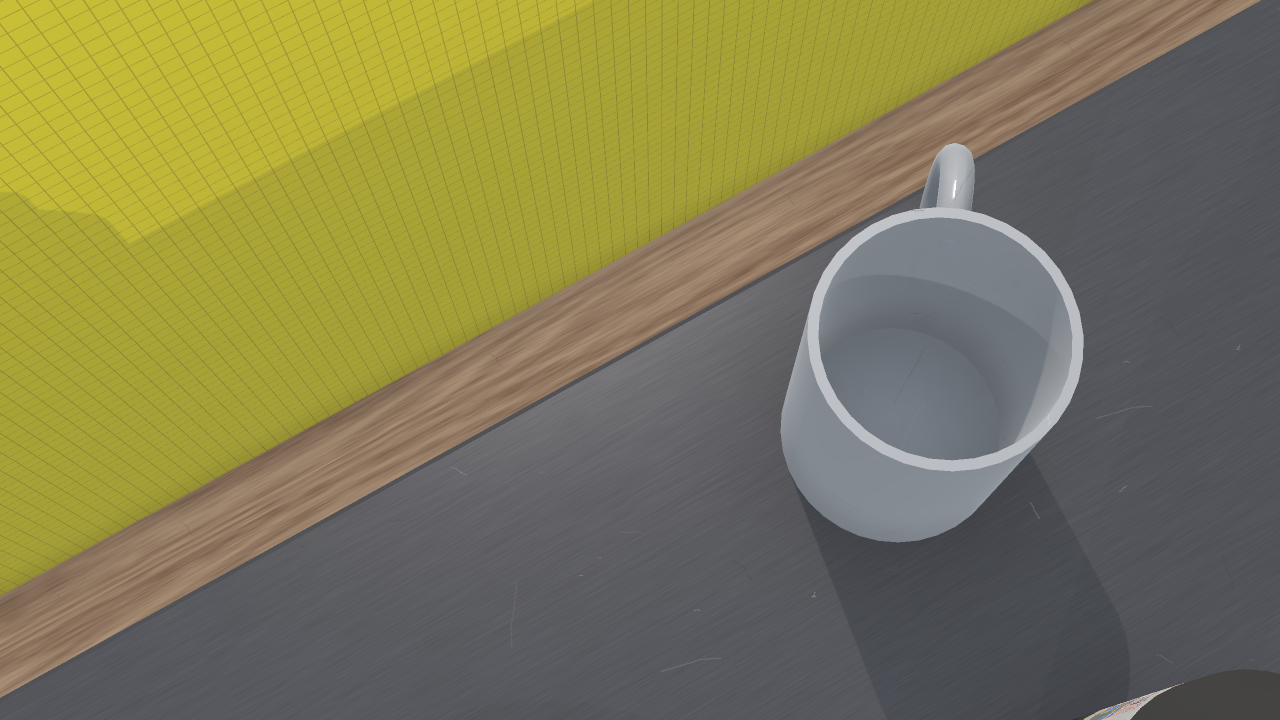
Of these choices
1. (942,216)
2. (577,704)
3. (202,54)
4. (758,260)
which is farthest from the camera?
(758,260)

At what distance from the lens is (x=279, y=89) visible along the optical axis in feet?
2.889

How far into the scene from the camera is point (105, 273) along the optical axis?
0.958m

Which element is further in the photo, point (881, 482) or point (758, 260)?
point (758, 260)

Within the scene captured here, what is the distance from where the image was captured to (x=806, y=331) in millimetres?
475

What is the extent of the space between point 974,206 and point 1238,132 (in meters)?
0.097

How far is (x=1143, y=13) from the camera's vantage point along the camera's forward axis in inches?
57.62

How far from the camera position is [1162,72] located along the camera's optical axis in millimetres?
608

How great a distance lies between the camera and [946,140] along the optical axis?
1.434 metres

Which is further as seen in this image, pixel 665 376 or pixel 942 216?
pixel 665 376

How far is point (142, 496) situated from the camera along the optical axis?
131.0 centimetres

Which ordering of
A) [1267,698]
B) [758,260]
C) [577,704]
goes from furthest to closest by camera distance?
1. [758,260]
2. [577,704]
3. [1267,698]

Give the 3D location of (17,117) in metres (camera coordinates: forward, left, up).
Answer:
(0.780, 0.280, 0.109)

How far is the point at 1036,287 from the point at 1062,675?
0.138 metres

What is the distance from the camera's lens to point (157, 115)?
84.1cm

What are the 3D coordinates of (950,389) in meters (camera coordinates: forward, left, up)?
(0.573, -0.103, -0.010)

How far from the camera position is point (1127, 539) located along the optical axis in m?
0.563

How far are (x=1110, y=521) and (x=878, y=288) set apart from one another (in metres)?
0.114

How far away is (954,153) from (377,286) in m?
0.733

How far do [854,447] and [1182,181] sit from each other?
198mm

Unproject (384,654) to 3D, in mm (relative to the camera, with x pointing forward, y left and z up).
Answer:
(555, 82, -94)

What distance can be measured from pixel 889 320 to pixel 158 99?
1.379 feet
